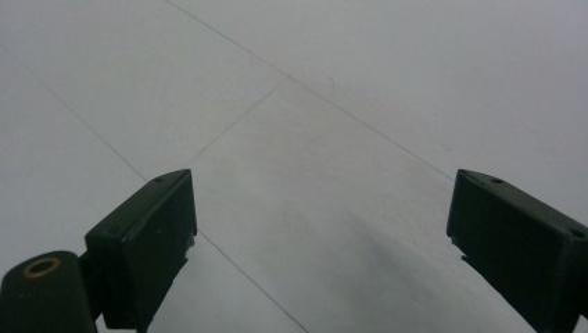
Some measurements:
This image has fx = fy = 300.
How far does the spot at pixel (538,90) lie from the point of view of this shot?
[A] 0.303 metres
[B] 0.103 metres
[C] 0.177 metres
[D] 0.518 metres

[C]

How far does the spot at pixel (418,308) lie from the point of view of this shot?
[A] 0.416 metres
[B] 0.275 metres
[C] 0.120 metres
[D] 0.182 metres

[C]

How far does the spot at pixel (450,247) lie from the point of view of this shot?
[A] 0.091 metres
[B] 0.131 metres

[B]

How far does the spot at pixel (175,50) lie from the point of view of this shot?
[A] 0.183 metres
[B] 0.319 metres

[A]

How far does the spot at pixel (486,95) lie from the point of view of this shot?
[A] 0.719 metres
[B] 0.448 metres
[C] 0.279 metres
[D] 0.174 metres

[D]

